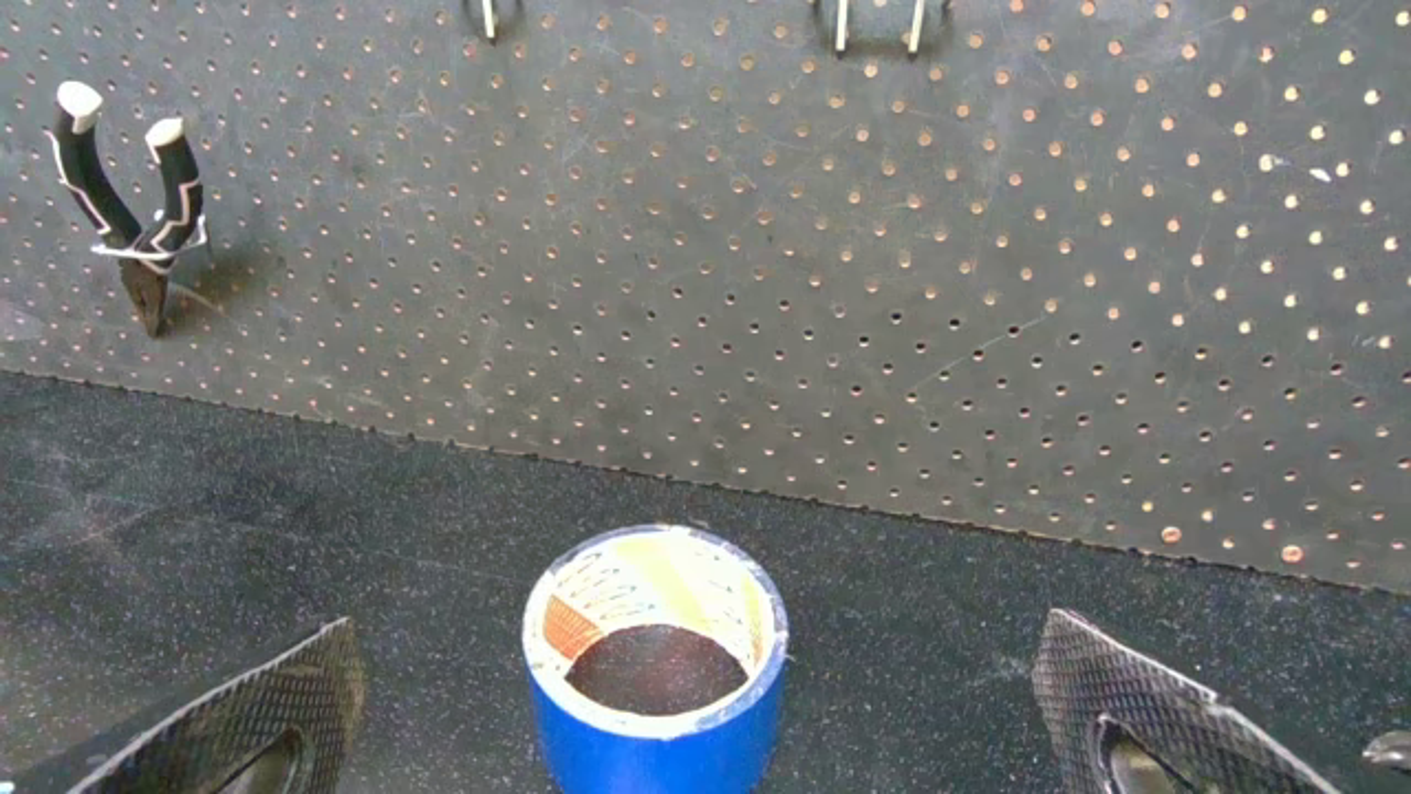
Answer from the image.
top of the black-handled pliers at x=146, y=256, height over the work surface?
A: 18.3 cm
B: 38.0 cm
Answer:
A: 18.3 cm
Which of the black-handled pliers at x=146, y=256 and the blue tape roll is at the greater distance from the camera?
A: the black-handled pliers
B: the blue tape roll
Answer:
A: the black-handled pliers
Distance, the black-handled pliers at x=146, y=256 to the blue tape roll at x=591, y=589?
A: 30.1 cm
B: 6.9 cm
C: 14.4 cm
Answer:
A: 30.1 cm
